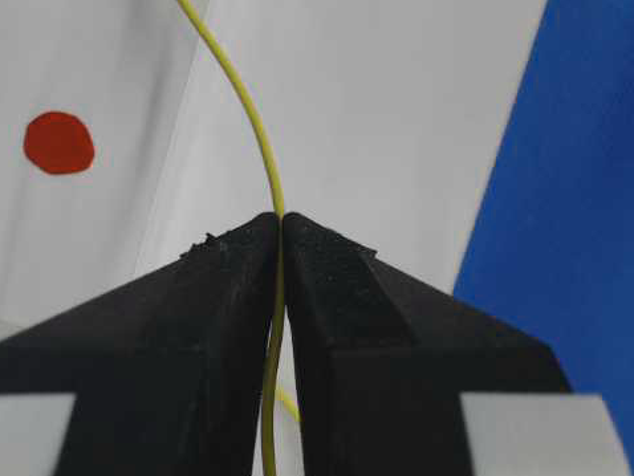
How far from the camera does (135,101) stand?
20.3 centimetres

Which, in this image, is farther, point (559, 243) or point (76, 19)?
point (559, 243)

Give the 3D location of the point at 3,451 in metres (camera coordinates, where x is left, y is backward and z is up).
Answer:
(0.024, -0.064, -0.016)

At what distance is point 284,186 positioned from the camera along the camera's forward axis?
0.234 meters

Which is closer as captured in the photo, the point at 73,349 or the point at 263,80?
the point at 73,349

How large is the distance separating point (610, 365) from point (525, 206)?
0.190 feet

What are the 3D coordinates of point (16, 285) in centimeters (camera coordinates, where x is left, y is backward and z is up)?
(7.6, -20.9, -1.2)

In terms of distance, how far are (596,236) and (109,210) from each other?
0.468ft

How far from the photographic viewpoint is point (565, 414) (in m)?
0.070

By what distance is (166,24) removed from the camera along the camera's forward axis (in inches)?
7.85

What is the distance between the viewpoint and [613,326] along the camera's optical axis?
0.859 feet

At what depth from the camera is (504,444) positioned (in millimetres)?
68

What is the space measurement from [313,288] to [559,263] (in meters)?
0.165

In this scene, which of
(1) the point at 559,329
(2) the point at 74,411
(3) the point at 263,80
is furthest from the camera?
(1) the point at 559,329

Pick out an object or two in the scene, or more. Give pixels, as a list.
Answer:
- thin yellow solder [240, 90]

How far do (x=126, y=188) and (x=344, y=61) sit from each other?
0.068 metres

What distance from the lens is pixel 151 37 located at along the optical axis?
20.0 centimetres

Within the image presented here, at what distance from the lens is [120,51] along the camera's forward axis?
199mm
